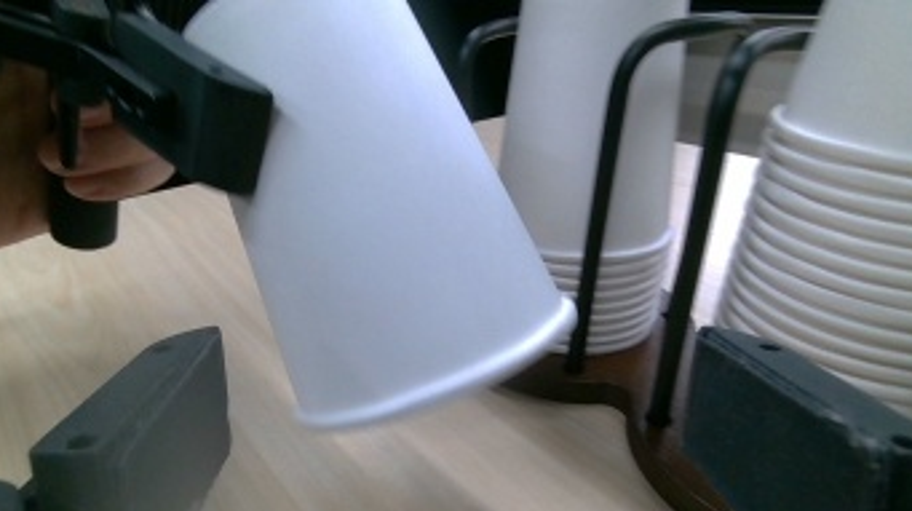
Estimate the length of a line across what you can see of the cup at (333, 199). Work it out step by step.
Actual span ≈ 5.3 cm
Edge pixels: (242, 229), (481, 152)
Span in the image = √((481 - 242)² + (229 - 152)²) = 251 px
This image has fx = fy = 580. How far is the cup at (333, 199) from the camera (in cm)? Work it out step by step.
Distance from the camera = focal length × actual span / span in the image = 580 × 5.3 / 251 = 12.2 cm
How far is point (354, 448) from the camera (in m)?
0.21
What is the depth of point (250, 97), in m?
0.11
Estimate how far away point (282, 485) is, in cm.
19.7
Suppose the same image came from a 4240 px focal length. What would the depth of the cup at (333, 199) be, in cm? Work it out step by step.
Distance from the camera = focal length × actual span / span in the image = 4240 × 5.3 / 251 = 89.5 cm
